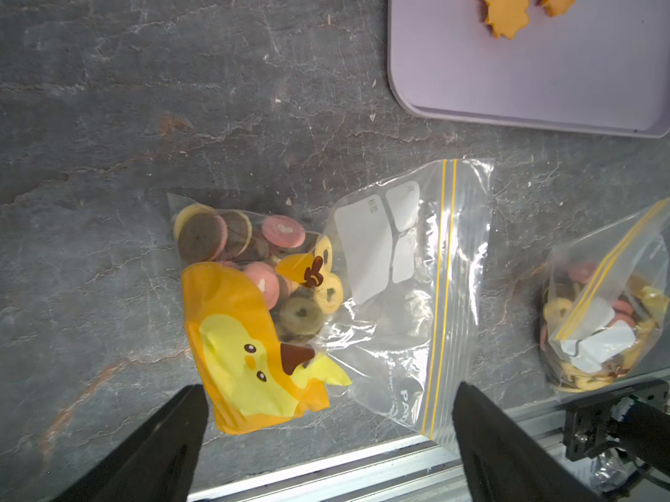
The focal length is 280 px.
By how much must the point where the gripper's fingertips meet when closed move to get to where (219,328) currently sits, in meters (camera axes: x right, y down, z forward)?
(-0.064, -0.006, 0.065)

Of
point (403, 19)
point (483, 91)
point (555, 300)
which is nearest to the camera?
point (403, 19)

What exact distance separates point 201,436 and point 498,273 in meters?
0.291

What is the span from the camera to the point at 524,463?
66 millimetres

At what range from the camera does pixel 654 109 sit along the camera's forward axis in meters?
0.335

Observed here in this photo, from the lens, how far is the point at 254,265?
0.548ft

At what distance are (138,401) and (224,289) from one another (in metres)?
0.117

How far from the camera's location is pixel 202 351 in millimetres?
174

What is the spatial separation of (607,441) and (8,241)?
625 mm

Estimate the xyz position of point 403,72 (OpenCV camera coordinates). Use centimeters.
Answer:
(5.5, -13.6, 22.7)

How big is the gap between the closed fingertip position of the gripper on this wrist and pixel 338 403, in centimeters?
17.1

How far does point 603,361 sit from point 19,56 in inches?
17.95

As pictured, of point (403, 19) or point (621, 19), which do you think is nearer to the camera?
point (403, 19)

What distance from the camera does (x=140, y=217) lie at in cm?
18.1

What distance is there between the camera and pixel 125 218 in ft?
0.586

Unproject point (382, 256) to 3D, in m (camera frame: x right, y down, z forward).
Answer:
(0.026, 0.003, 0.158)

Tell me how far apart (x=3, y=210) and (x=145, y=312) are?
0.095 metres

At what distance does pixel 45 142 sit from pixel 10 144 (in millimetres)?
16

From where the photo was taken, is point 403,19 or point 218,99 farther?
point 403,19

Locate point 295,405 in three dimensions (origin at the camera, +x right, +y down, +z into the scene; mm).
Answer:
(-25, 89, 175)

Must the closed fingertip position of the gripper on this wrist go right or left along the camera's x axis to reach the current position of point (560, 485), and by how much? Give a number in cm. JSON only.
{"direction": "right", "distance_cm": 5.0}

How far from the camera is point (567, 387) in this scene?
1.033ft

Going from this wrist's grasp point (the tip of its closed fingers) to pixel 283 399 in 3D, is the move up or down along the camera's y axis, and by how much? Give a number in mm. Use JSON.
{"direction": "down", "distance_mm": 37}

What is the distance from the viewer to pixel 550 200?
0.303m

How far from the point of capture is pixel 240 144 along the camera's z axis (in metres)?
0.196

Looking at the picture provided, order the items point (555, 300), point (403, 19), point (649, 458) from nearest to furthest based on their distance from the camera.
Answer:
point (403, 19)
point (555, 300)
point (649, 458)
